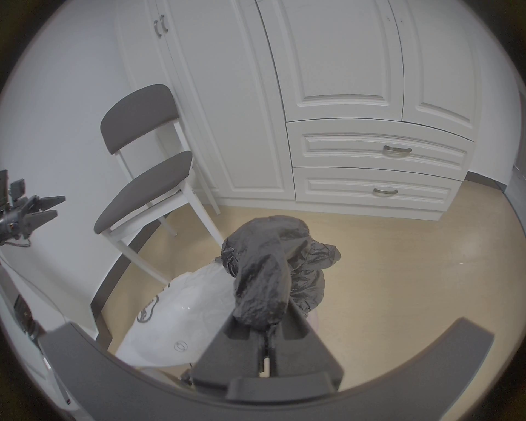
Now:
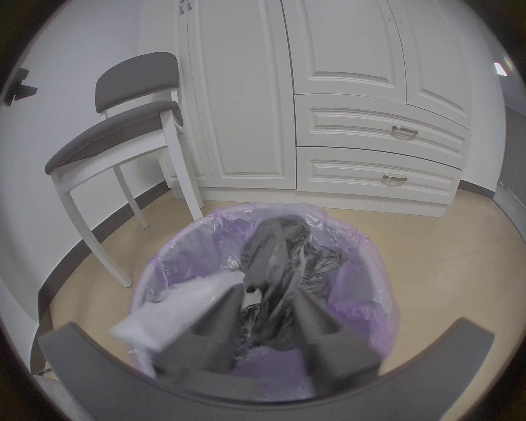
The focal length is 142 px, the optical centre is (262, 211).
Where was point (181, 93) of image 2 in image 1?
[183, 121]
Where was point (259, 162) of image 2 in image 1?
[262, 179]
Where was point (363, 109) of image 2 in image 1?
[354, 131]
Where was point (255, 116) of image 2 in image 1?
[253, 143]
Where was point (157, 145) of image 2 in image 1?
[181, 204]
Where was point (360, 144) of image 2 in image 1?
[351, 163]
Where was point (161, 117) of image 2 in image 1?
[179, 185]
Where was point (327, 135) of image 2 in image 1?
[319, 157]
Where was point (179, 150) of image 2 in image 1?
[198, 203]
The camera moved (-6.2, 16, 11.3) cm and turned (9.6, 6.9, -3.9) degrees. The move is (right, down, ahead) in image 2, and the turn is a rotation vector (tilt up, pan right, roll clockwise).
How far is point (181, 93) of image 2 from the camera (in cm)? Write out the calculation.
Match in image 1: (183, 121)
Lens distortion: too large to triangulate
Depth by eye: about 46.3 cm
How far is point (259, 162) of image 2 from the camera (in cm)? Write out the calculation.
Match in image 1: (262, 179)
Lens distortion: small
Without the rotation = (262, 179) rotated by (-9.6, -6.9, 3.9) degrees = (246, 203)
Disparity in y = 203 - 162 = 41 px
Pixels from centre = 203 - 211 = -8 px
Depth = (focal length * move down - pixels from centre * move ahead) / disparity = (142 * 16 - (-8) * 11.3) / 41 = (2272 - (-90.4)) / 41 = 2362.4 / 41 = 57.6 cm
